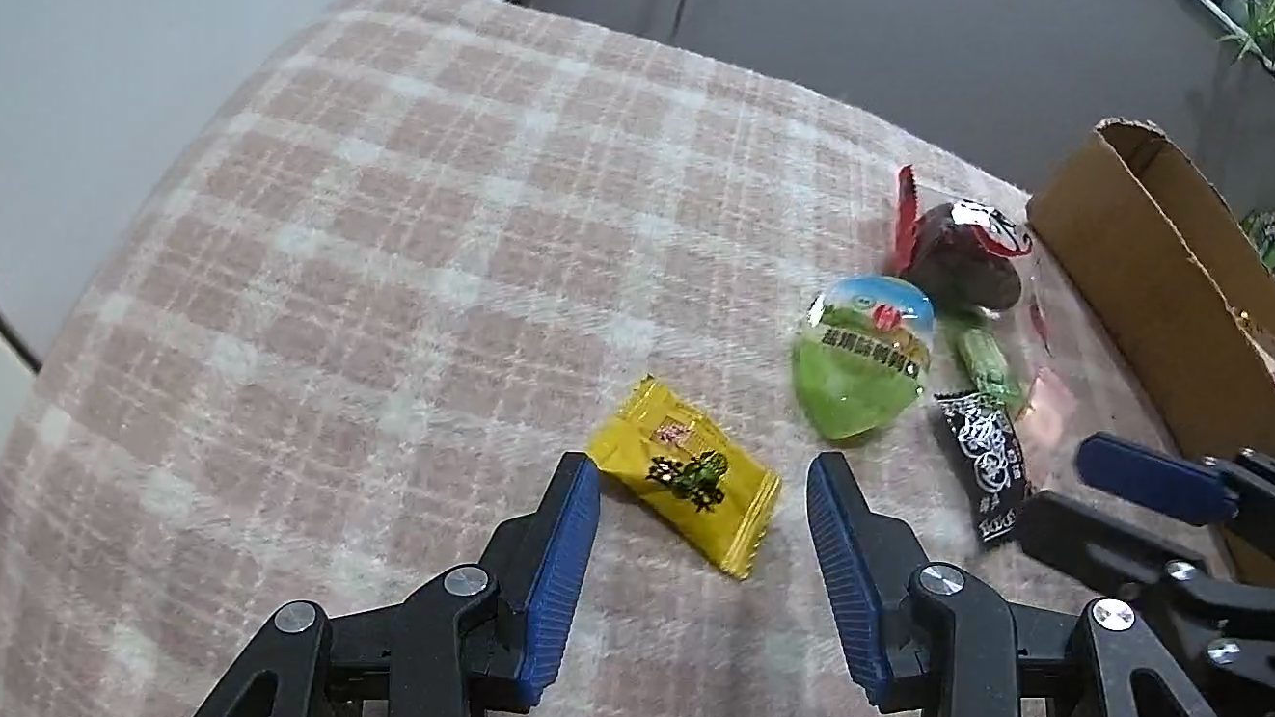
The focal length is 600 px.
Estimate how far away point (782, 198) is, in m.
0.209
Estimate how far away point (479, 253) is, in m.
0.155
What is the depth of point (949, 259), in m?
0.189
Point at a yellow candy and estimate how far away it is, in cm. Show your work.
Position in the image: (658, 446)
Opposite edges: (616, 412), (763, 534)
Size in pixels = √((763 − 616)² + (534 − 412)²) = 191 px
Physical size ≈ 4.5 cm
Distance = focal length × physical size ÷ size in pixels = 600 × 4.5 ÷ 191 = 14.1 cm
